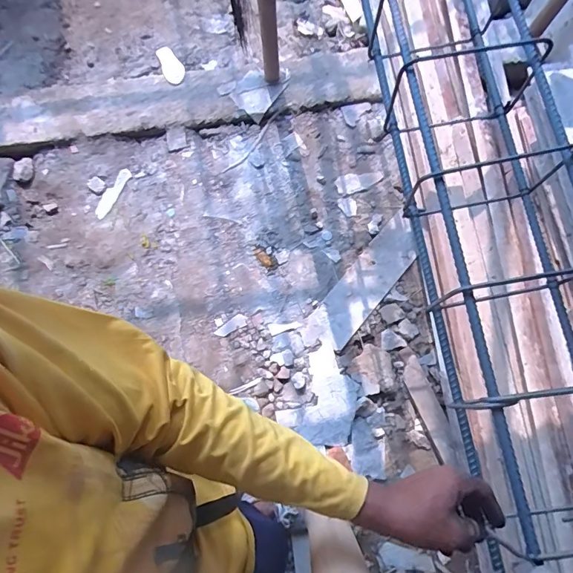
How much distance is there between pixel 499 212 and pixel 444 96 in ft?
1.96

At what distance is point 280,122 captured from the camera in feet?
5.83

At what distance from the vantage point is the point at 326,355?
154.9 centimetres

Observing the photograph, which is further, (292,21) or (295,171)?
(292,21)

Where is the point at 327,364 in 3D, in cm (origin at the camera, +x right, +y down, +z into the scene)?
(15.1, 28.5, 154.7)

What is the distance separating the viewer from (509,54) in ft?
5.49

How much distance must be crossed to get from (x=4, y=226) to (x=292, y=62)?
4.898 feet

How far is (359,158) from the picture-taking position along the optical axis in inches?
69.67

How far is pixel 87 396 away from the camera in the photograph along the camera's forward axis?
292 mm

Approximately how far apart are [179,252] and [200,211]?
19.4cm

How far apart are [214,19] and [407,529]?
7.554 ft

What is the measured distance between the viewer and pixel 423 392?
1.53 metres

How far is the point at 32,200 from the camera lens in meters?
1.92

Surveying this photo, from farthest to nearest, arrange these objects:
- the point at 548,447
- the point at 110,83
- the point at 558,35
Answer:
the point at 110,83, the point at 558,35, the point at 548,447

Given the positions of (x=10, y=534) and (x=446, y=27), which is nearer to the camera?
(x=10, y=534)

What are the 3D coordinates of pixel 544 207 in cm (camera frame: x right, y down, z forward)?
(92.2, -28.3, 150.6)

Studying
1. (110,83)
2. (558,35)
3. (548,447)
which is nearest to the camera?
(548,447)

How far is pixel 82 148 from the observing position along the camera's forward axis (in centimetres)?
186.5

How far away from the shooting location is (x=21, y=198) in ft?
6.35

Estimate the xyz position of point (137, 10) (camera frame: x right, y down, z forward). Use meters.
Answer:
(-0.773, -1.435, 2.187)

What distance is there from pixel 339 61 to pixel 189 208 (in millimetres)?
946

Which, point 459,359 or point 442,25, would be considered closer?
point 459,359

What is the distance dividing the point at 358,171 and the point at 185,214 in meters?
0.74
